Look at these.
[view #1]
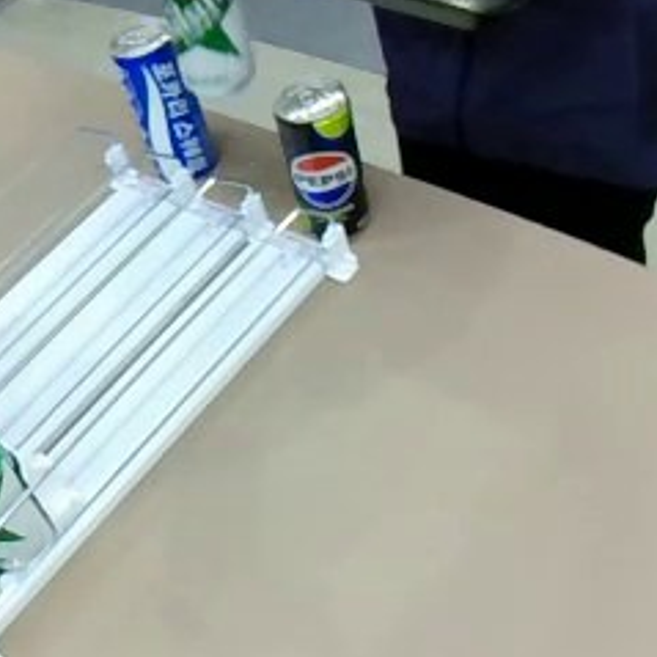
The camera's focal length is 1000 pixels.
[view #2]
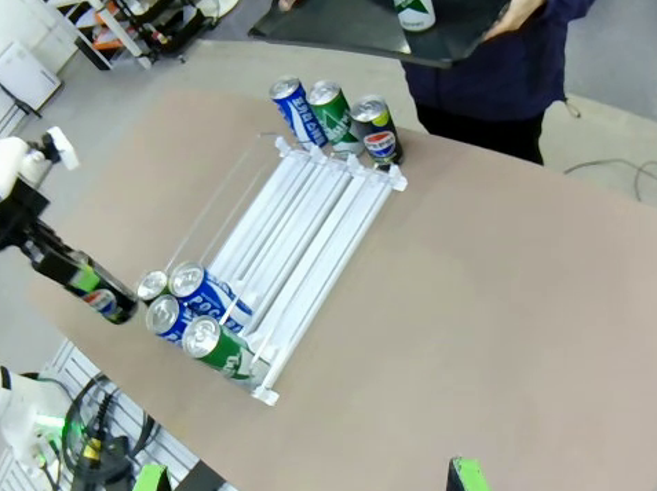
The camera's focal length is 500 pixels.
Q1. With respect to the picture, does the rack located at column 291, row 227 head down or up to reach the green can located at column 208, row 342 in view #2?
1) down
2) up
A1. 1)

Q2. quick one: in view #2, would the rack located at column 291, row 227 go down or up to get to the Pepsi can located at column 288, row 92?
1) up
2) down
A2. 1)

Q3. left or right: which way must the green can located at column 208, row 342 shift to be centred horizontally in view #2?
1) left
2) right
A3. 2)

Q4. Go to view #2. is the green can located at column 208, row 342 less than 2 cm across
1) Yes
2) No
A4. 2)

